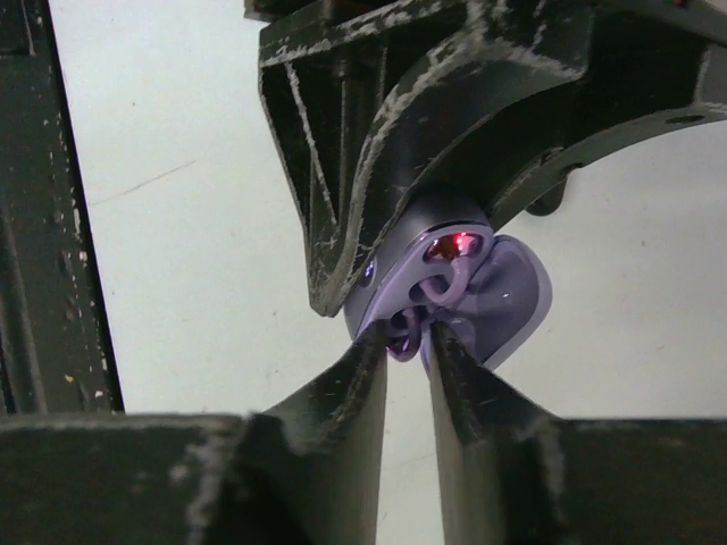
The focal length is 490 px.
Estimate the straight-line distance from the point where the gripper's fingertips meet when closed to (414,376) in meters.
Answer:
0.262

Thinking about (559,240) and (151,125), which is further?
(559,240)

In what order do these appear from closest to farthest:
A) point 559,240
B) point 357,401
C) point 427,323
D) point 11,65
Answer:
point 357,401 < point 427,323 < point 11,65 < point 559,240

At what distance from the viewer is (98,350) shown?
35.2 centimetres

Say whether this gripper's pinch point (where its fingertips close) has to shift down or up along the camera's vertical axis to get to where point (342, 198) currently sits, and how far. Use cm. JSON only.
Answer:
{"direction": "up", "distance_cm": 3.8}

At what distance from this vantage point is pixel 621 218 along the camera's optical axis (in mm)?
431

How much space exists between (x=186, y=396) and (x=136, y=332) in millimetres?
58

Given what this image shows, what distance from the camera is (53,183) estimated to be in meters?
0.342

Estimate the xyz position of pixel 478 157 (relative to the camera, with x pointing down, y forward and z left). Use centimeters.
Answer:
(-3.3, 13.7, -3.3)

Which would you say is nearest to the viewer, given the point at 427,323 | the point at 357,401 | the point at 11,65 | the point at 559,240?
the point at 357,401

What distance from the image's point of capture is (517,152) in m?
0.126

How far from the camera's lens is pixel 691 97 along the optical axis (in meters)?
0.089

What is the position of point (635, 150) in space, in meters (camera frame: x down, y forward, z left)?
(-0.113, 0.430, -0.253)

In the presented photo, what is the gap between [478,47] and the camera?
66mm

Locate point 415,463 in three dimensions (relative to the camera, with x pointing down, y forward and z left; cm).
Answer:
(16.0, 40.4, -4.4)

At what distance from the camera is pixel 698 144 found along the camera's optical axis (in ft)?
1.459

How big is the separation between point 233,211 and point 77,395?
0.164 metres

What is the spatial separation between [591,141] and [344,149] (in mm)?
61

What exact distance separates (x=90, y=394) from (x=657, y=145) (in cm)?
51.3

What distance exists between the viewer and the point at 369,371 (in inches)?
3.94

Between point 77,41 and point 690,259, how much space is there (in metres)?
0.540

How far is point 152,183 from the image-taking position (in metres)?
0.355

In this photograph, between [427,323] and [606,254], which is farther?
[606,254]

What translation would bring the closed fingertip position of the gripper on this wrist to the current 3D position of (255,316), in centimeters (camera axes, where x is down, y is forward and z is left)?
(1.5, 22.5, 9.4)

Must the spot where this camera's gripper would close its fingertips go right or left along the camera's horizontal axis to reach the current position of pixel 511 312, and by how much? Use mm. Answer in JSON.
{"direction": "right", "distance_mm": 27}

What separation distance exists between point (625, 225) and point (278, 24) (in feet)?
1.333

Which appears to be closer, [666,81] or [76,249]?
[666,81]
